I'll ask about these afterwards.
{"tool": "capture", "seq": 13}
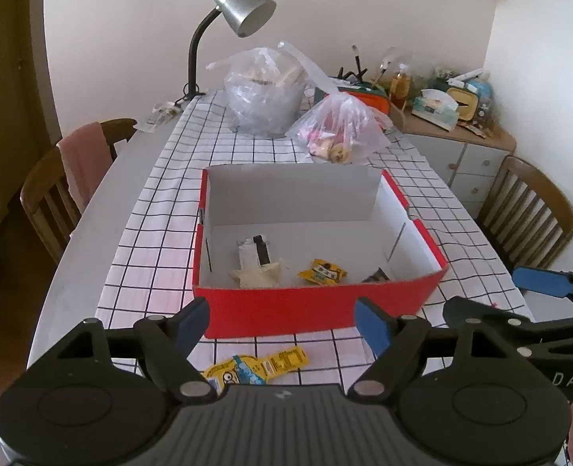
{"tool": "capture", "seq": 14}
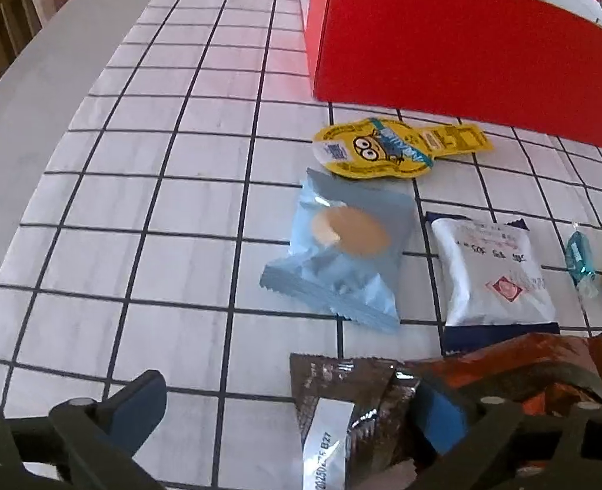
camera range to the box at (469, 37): 9.2 in
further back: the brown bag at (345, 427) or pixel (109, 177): pixel (109, 177)
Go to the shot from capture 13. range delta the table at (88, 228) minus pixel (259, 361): 5.1 in
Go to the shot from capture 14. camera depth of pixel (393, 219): 8.5 in
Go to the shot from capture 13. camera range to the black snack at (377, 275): 15.4 in
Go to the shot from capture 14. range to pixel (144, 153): 9.3 in
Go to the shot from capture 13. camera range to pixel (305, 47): 35.3 in
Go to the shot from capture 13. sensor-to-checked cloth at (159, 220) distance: 18.1 in
